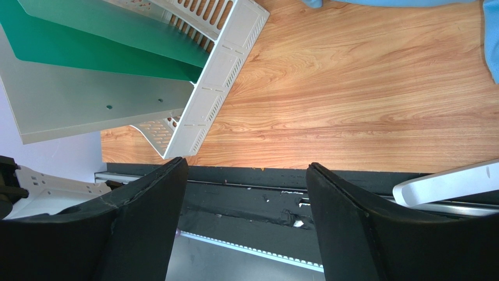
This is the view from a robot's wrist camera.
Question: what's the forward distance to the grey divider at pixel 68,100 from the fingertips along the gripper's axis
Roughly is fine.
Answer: Along the tool axis, the grey divider at pixel 68,100 sits beyond the tool tip by 0.19 meters.

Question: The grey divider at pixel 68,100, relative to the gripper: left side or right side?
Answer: To bring the tool in line with the grey divider at pixel 68,100, nudge it left.

